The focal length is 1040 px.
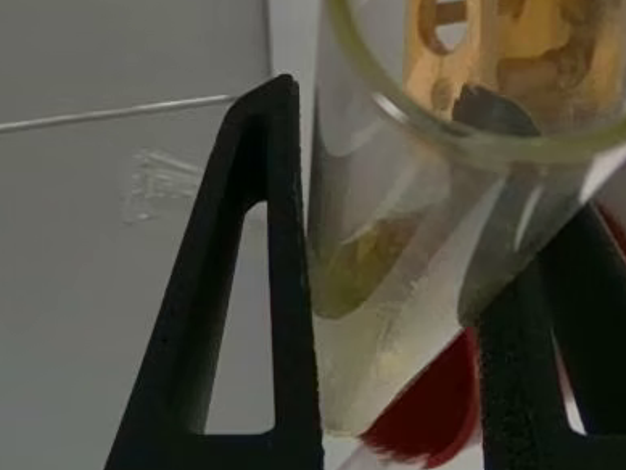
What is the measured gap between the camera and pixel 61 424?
1.559 feet

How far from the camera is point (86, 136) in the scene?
455 mm

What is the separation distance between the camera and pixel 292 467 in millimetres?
82

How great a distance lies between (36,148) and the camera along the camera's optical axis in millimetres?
442

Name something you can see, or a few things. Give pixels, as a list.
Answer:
- clear test tube (493, 65)

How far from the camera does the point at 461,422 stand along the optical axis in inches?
13.25

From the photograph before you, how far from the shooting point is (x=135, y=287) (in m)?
0.486

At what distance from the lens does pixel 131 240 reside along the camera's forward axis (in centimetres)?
47.9

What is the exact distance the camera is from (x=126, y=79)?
1.514 feet

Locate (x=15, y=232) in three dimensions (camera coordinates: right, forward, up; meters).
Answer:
(-0.128, 0.443, 0.002)
